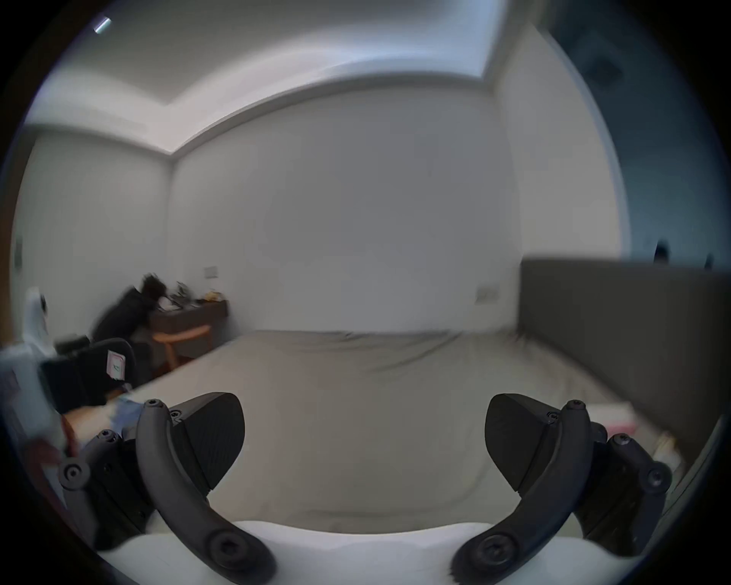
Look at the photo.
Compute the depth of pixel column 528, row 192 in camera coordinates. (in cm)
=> 105.0 cm.
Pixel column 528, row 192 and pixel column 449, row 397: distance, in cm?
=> 133.3 cm.
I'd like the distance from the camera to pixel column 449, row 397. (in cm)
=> 68.6 cm.
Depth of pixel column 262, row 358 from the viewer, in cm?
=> 105.0 cm.
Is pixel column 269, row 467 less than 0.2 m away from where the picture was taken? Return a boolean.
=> False
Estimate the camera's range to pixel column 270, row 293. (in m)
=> 1.517 m.
